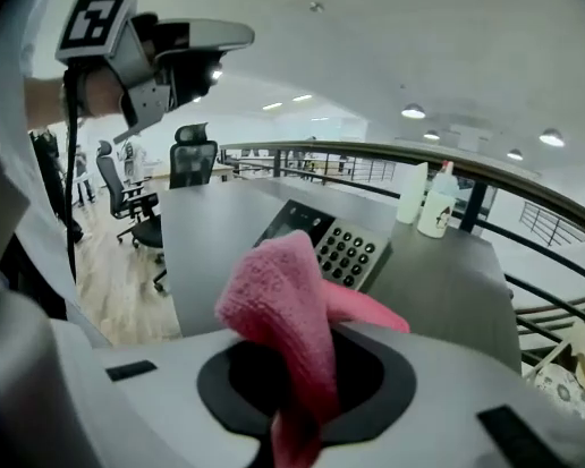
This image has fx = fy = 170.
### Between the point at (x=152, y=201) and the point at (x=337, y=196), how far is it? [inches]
63.1 in

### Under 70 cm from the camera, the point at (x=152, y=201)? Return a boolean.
false

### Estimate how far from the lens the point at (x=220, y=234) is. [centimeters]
38.3 cm

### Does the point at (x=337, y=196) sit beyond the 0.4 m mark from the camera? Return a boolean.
true

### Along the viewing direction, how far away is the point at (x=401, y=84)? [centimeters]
288.6 cm

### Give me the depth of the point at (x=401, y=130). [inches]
200.5 in

